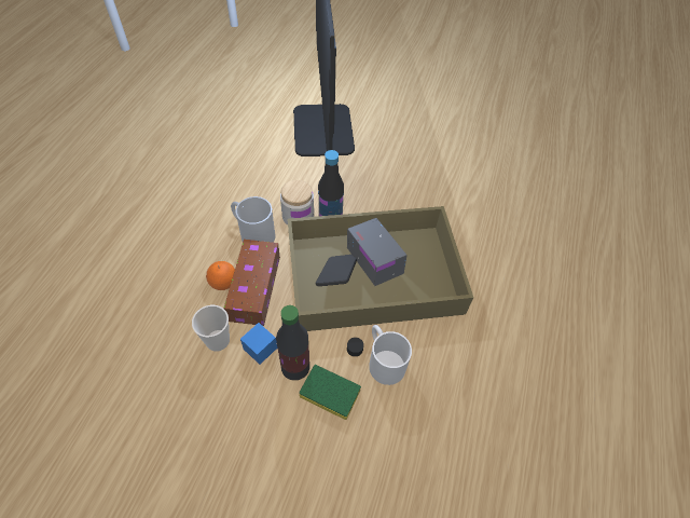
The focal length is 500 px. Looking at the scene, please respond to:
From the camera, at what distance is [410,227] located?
124.8cm

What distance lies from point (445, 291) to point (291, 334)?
43.1cm

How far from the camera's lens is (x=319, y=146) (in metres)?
1.413

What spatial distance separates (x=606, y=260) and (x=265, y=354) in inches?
33.69

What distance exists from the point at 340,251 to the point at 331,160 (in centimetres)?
24.1

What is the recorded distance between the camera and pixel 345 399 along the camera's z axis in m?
0.976

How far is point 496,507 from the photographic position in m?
0.897

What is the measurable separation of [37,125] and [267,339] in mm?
1004

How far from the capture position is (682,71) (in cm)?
170.8

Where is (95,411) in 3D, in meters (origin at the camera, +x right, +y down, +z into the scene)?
(-0.487, 0.298, 0.970)

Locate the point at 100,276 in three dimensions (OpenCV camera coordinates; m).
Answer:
(-0.564, 0.041, 1.148)

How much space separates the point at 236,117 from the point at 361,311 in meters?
0.780

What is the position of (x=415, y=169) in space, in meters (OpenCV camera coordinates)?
(0.197, -0.248, 1.386)

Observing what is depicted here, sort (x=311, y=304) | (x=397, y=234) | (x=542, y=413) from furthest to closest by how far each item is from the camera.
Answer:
(x=397, y=234) > (x=311, y=304) > (x=542, y=413)

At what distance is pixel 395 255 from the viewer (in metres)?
1.064

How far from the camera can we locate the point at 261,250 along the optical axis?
1.134 meters

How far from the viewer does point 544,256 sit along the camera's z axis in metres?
1.229

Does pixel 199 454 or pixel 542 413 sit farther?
pixel 542 413

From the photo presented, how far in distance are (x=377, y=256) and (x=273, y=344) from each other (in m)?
0.287

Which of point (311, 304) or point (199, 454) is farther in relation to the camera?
point (311, 304)

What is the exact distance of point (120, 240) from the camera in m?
1.210

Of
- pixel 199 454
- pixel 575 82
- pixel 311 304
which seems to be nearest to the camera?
pixel 199 454

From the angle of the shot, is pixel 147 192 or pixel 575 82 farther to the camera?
pixel 575 82
